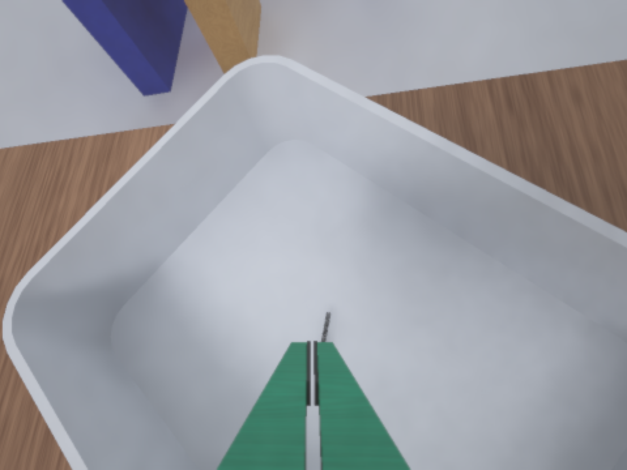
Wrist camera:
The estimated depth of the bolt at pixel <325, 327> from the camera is 200 millimetres.
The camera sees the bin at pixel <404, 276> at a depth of 207 millimetres.
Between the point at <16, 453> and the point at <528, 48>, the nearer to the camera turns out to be the point at <16, 453>.
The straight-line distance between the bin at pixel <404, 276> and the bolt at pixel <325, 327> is 51 millimetres.
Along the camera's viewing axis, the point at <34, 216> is 281 millimetres out.
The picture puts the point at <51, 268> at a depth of 177 millimetres.
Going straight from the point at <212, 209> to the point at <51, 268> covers 98 millimetres.
